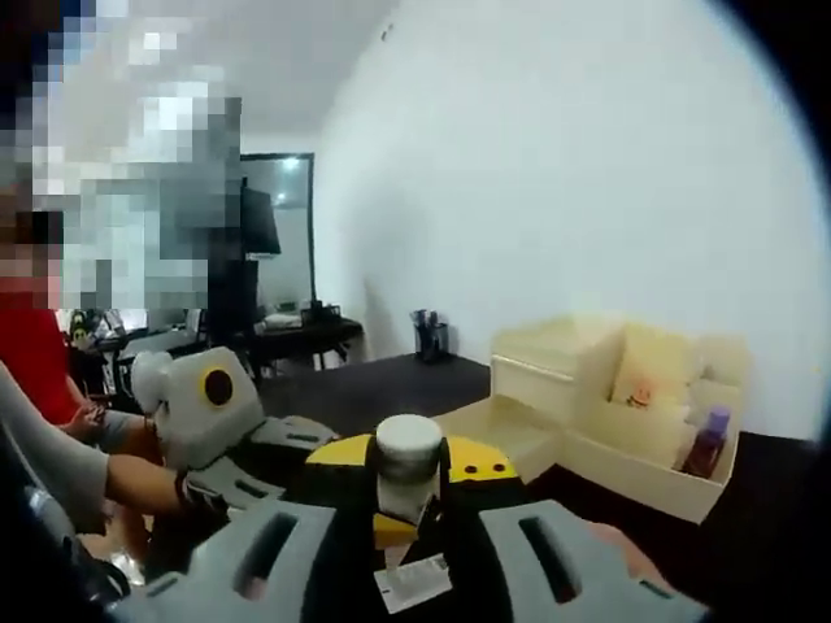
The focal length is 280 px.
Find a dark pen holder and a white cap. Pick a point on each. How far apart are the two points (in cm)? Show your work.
Dark pen holder: at (429, 335), depth ≈ 74.5 cm
White cap: at (409, 457), depth ≈ 9.6 cm
Offset across the image ≈ 4.7 cm
Depth offset = 74.5 - 9.6 = 64.9 cm
Total distance = √(offset across the image² + depth offset²) = √(4.7² + 64.9²) = 65.1 cm
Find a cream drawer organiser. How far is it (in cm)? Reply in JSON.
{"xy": [610, 377], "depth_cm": 29.5}
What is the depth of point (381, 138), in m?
1.031
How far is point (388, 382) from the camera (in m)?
0.604
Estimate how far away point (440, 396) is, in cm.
51.4
